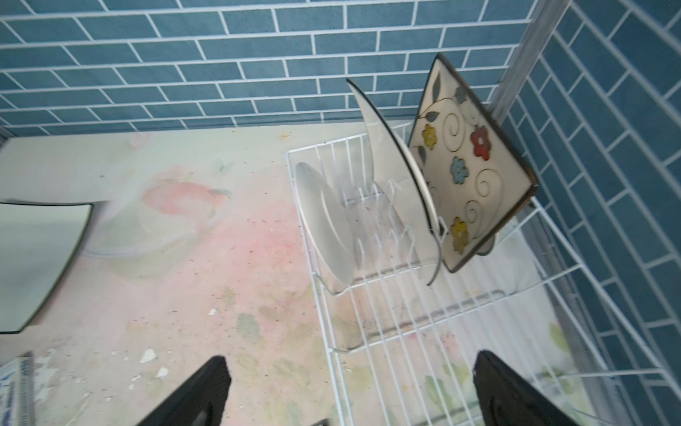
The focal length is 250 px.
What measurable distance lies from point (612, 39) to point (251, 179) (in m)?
0.63

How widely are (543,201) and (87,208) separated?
3.013ft

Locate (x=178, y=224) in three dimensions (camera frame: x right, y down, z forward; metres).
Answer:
(-0.310, 0.023, 0.499)

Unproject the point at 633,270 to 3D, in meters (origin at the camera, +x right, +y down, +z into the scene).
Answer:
(0.410, 0.074, 0.340)

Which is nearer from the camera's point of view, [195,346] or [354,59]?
[195,346]

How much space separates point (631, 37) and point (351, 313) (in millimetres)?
533

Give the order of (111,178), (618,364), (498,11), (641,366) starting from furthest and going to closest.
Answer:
(111,178), (498,11), (618,364), (641,366)

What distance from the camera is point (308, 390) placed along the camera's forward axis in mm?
354

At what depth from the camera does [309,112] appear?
0.64m

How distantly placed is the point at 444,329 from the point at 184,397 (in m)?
0.39

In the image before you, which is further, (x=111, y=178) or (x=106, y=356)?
(x=111, y=178)

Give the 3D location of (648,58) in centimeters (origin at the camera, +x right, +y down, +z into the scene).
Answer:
(39.5, -18.6, 32.1)

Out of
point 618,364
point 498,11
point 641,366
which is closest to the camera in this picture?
point 641,366

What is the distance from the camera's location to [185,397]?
0.07 m

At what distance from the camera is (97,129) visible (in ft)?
2.17

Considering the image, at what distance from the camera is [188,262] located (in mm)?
460

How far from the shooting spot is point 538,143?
1.684 feet

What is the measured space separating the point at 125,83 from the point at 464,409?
0.84m

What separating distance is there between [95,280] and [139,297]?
9.2 centimetres

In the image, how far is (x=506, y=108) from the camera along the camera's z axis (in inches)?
23.78

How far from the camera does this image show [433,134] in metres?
0.39

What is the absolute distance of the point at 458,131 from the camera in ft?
1.08

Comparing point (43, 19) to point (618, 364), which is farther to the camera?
point (43, 19)
